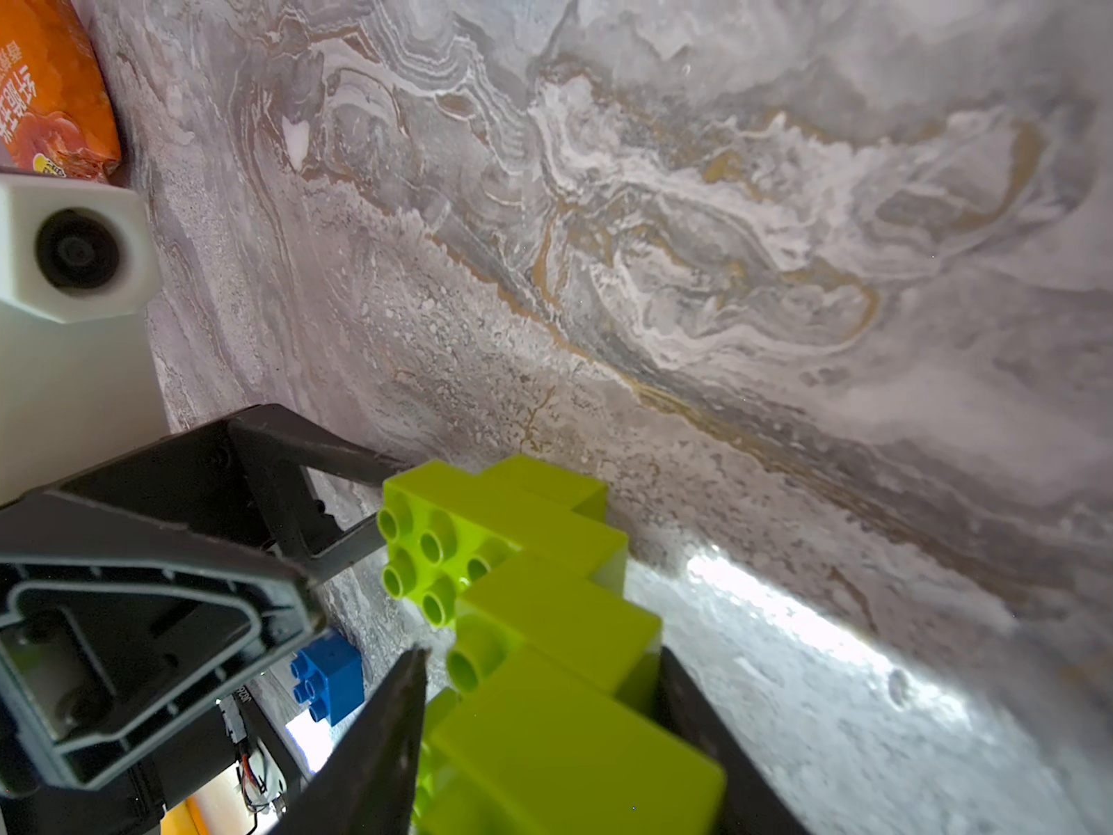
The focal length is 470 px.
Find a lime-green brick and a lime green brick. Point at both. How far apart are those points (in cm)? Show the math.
Lime-green brick: pixel (558, 763), depth ~ 6.3 cm
Lime green brick: pixel (530, 604), depth ~ 8.7 cm
Gap in the image plane ~ 1.2 cm
Depth gap = 8.7 - 6.3 = 2.4 cm
Straight-line distance = sqrt(gap in the image plane**2 + depth gap**2) = sqrt(1.2**2 + 2.4**2) = 2.7 cm
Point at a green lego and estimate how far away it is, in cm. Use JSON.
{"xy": [455, 520], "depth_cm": 11.1}
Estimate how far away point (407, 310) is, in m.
0.168
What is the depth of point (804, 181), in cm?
8.8
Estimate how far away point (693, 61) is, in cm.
9.5
